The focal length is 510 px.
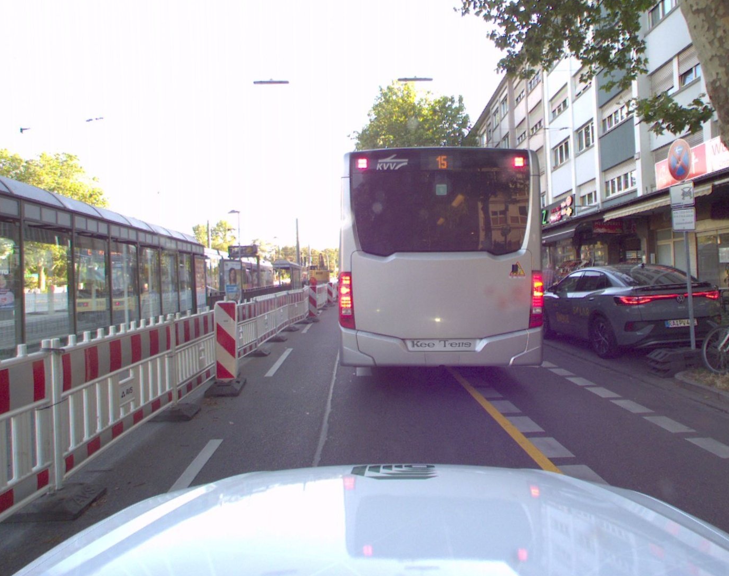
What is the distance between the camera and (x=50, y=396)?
348cm

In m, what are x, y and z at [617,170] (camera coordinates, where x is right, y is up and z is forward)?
(10.61, 4.84, 20.72)

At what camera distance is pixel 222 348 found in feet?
23.0

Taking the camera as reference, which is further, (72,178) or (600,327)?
(72,178)

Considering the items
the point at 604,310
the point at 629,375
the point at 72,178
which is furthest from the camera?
the point at 72,178

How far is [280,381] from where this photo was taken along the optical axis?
7344mm

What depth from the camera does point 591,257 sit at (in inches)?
950

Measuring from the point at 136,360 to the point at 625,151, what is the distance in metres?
20.2

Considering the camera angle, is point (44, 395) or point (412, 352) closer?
point (44, 395)

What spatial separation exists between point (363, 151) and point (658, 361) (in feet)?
16.8

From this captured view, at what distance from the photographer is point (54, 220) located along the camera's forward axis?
8.22m

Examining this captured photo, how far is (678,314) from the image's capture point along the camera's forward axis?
7827mm

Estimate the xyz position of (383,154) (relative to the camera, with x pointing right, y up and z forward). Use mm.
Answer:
(244, 1609, 6193)

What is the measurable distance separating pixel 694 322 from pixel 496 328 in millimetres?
4031

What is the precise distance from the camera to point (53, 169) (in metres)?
59.6

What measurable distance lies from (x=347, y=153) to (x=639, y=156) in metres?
16.3

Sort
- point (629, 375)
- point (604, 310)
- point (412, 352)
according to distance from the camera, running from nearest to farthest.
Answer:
point (412, 352) < point (629, 375) < point (604, 310)

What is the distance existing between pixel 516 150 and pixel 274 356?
5.89 meters

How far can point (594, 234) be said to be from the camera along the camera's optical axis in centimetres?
2349

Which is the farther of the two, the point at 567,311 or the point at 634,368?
the point at 567,311

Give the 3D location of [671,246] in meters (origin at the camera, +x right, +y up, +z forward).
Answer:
(10.95, 1.46, 17.70)

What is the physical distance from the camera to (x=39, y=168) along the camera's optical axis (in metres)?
60.6

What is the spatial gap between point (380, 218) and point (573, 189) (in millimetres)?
22691
